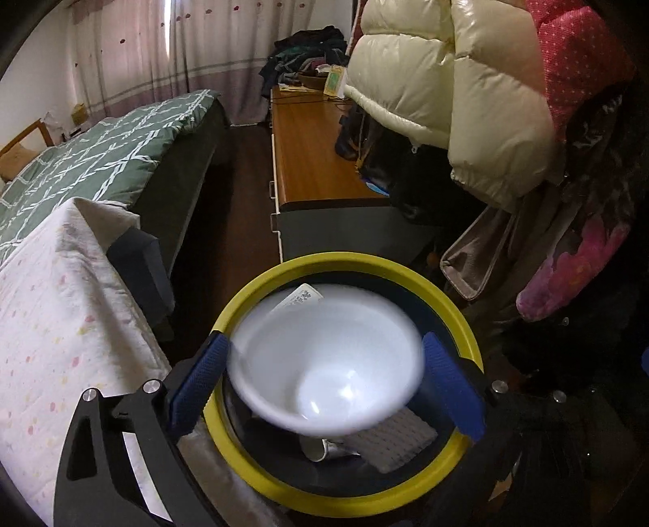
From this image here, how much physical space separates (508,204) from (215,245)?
4.357 ft

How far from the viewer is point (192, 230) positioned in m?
1.333

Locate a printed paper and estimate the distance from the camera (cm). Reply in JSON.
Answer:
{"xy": [302, 297], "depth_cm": 22.4}

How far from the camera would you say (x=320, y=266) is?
9.75 inches

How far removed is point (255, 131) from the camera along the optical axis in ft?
7.590

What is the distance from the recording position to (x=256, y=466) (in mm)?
126

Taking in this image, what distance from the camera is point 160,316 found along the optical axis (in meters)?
0.451

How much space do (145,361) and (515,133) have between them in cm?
37.9

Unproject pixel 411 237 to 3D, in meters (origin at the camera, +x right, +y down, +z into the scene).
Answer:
(0.239, -0.081, 0.637)

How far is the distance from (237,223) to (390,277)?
4.292 feet

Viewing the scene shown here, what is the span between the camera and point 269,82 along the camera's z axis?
156.7cm

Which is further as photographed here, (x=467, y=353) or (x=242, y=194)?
(x=242, y=194)

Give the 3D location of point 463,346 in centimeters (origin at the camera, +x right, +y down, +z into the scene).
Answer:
(13.0, 7.2, 19.5)

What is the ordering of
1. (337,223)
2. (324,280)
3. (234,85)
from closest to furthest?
(324,280), (337,223), (234,85)

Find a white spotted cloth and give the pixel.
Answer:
(60, 315)

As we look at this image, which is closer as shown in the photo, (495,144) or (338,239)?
(495,144)

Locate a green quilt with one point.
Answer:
(101, 163)

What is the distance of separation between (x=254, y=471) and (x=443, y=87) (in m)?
0.357

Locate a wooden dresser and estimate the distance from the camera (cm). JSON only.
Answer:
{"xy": [308, 154], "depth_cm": 67.2}

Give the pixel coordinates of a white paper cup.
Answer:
(325, 365)

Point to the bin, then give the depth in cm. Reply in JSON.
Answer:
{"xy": [344, 260], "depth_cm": 24.9}

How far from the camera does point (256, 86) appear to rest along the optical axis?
2.043 metres

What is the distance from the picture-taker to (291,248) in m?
0.604
